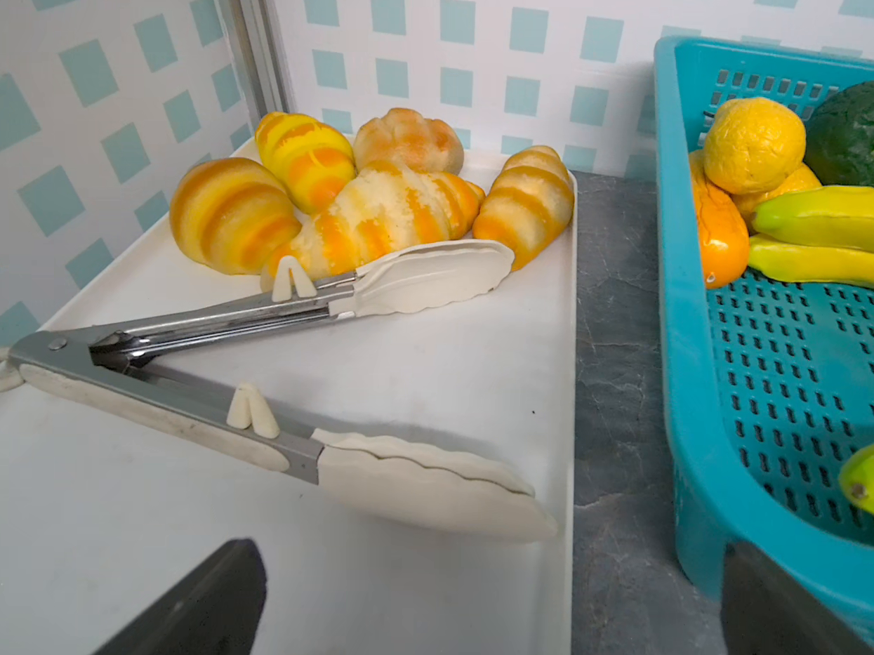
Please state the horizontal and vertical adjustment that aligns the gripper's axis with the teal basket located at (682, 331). You'd move 56 millimeters to the right and 21 millimeters up.
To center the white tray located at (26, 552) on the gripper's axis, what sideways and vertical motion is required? In gripper coordinates, pointing the fingers straight at the white tray located at (26, 552) calls for a shift of 173 millimeters to the left and 71 millimeters down.
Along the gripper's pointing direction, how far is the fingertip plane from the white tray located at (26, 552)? 60 millimeters ahead.
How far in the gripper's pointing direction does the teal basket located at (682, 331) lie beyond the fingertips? Something like 53 millimeters.
